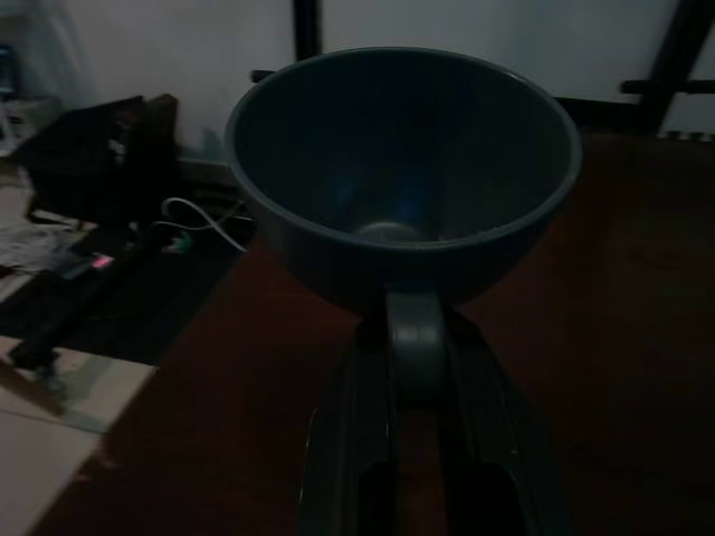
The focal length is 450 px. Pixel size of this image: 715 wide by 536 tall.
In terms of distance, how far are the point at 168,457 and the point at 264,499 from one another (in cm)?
4.9

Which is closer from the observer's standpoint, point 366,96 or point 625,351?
point 366,96

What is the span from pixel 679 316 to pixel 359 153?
249 mm

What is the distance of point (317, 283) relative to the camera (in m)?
0.11

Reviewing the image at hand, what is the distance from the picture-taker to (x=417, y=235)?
174mm

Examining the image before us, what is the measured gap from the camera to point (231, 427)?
0.21 metres

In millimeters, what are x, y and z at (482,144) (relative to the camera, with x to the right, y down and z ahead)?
(43, -40, 152)

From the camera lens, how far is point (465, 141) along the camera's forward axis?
156mm

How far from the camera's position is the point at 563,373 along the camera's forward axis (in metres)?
0.25

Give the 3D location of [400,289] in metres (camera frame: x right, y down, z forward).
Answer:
(0.010, 0.006, 0.097)

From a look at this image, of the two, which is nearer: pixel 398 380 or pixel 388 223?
pixel 398 380

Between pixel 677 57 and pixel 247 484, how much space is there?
4.106 ft

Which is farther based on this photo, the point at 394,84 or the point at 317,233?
the point at 394,84

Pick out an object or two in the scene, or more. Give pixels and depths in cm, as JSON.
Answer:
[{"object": "bowl", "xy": [403, 168], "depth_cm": 17.0}]

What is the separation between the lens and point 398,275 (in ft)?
0.31

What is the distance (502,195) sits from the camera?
0.477ft

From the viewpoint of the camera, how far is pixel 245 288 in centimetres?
29.6

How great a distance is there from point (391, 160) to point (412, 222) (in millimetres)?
25
